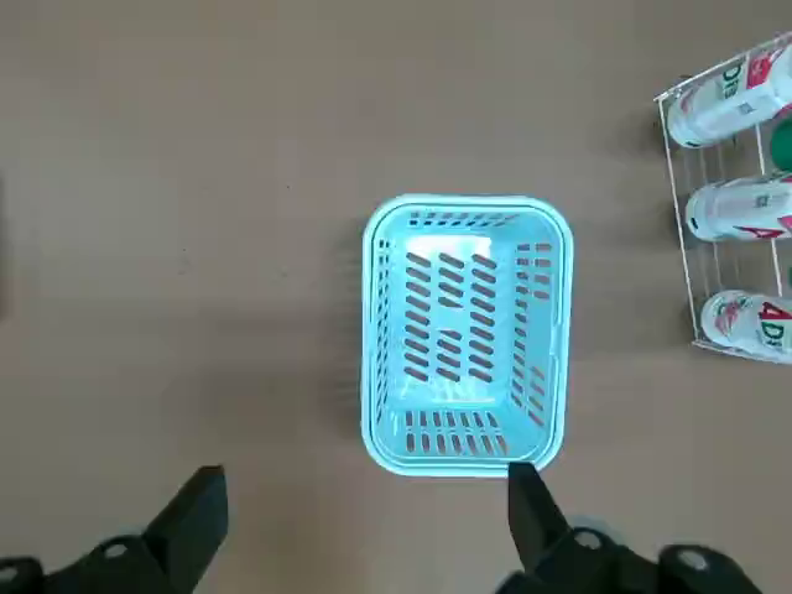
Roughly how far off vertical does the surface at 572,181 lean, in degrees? 90
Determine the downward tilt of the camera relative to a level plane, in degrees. 86
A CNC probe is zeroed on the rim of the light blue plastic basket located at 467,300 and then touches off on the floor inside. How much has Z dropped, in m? 0.153
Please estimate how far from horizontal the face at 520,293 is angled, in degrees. 85
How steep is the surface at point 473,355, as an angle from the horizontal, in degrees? 1
